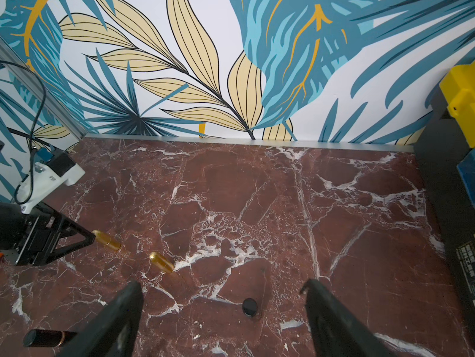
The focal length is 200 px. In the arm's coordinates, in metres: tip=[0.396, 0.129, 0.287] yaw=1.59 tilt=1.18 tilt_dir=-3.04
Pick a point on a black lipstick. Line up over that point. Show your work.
Black lipstick: at (249, 305)
Spot straight below the gripper: (257, 339)
Error right in the picture ≈ -0.002 m
Error up in the picture ≈ 0.027 m
Picture right, in the arm's axes = (cos(yaw), sin(yaw)) = (cos(1.59), sin(1.59)) = (-0.019, 1.000)
Picture up, in the arm's axes = (-sin(yaw), cos(yaw)) = (-1.000, -0.019)
Move = error right * picture right + error up * picture up = -0.002 * (-0.019, 1.000) + 0.027 * (-1.000, -0.019) = (-0.027, -0.003) m
New position = tip + move = (0.396, 0.129) + (-0.027, -0.003) = (0.369, 0.126) m
Distance to move = sqrt((-0.027)^2 + (-0.003)^2) = 0.027 m
Lined up to begin with (within 0.02 m)? 0.027 >= 0.02, so no
